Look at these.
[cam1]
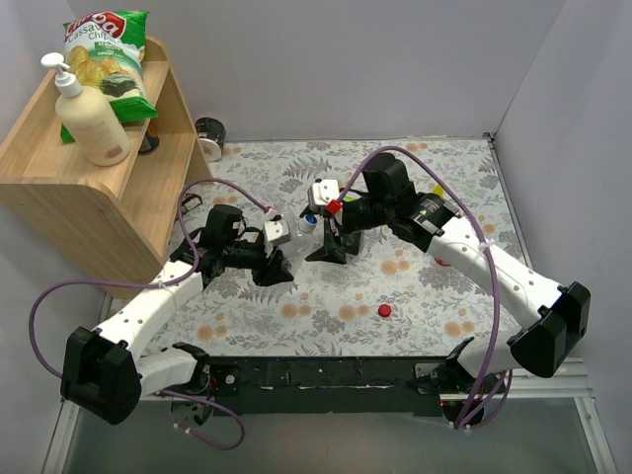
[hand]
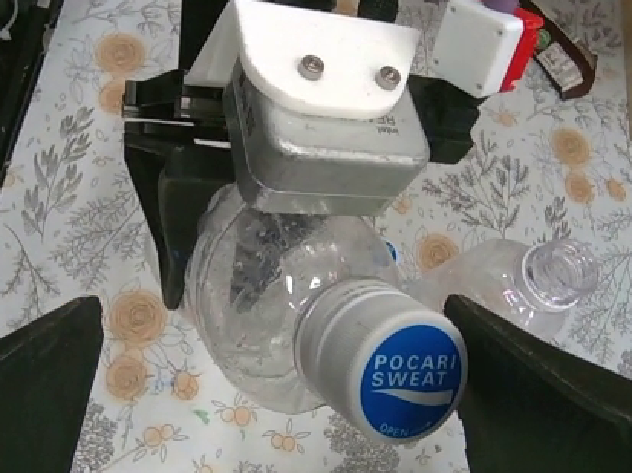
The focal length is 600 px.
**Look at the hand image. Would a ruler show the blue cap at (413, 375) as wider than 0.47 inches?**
yes

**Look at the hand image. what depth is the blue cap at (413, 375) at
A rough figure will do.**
5 inches

